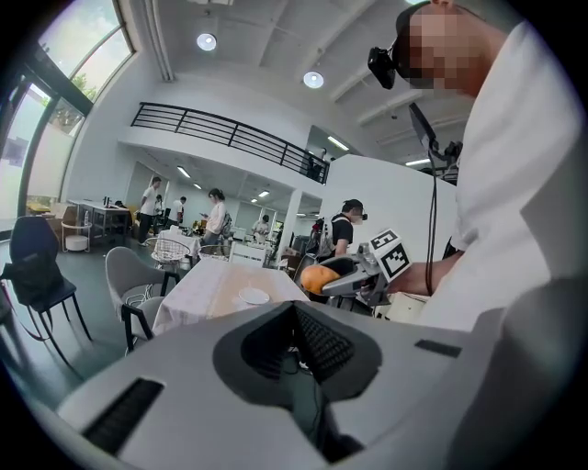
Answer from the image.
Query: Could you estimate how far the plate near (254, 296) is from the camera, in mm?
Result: 638
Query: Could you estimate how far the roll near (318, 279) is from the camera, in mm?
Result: 268
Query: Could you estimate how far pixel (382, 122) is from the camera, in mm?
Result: 4132
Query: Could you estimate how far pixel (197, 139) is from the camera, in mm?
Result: 2631
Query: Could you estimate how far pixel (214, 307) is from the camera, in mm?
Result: 473
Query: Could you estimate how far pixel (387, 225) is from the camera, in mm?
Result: 2308
